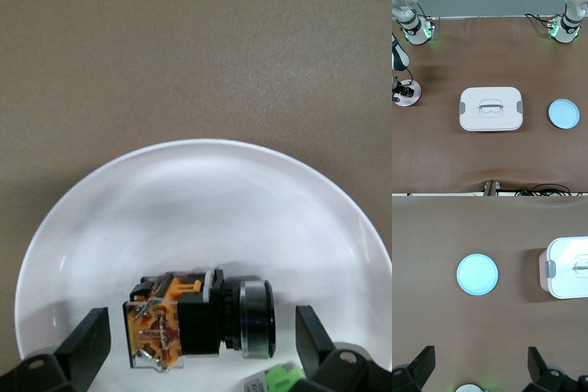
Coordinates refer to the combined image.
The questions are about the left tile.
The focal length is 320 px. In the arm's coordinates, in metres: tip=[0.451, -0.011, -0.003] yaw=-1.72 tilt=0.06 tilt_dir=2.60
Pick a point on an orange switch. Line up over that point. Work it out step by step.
Orange switch: pixel (197, 319)
Spot straight below the gripper: (202, 312)
Offset right in the picture ≈ 0.000 m
Offset up in the picture ≈ 0.010 m (as if seen from straight overhead; perspective puts the point's pixel below the landing spot)
Picture right, in the arm's axes = (cos(yaw), sin(yaw)) = (cos(-1.72), sin(-1.72)) = (-0.149, -0.989)
Picture up, in the arm's axes = (-sin(yaw), cos(yaw)) = (0.989, -0.149)
Move = offset right × picture right + offset up × picture up = 0.000 × (-0.149, -0.989) + 0.010 × (0.989, -0.149) = (0.010, -0.001) m
New position = tip + move = (0.451, -0.011) + (0.010, -0.001) = (0.461, -0.012) m
Distance to move = √(0.010² + (-0.001)²) = 0.010 m
Already lined up (within 0.02 m)? 0.010 < 0.02, so yes
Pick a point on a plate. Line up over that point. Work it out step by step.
Plate: pixel (204, 219)
Spot straight below the gripper: (202, 312)
Offset right in the picture ≈ 0.003 m
Offset up in the picture ≈ 0.050 m
Picture right, in the arm's axes = (cos(yaw), sin(yaw)) = (cos(-1.72), sin(-1.72)) = (-0.149, -0.989)
Picture up, in the arm's axes = (-sin(yaw), cos(yaw)) = (0.989, -0.149)
Move = offset right × picture right + offset up × picture up = 0.003 × (-0.149, -0.989) + 0.050 × (0.989, -0.149) = (0.049, -0.010) m
New position = tip + move = (0.451, -0.011) + (0.049, -0.010) = (0.500, -0.021) m
Distance to move = √(0.049² + (-0.010)²) = 0.050 m
Already lined up (within 0.02 m)? 0.050 ≥ 0.02, so no
